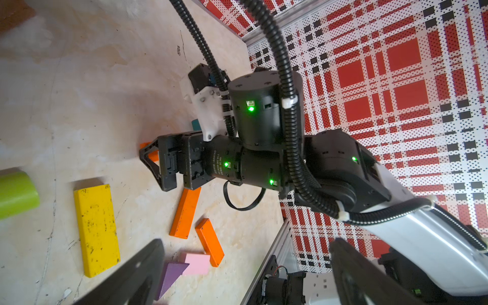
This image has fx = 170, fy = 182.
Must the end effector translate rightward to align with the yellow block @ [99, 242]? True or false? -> False
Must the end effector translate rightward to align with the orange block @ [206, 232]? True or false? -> False
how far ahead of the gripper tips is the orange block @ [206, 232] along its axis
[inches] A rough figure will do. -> 6
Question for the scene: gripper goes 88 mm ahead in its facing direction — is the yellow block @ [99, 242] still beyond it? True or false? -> False
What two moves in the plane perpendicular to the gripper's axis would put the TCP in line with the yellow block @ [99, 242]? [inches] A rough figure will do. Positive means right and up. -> (-6, -3)
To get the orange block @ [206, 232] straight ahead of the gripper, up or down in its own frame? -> down
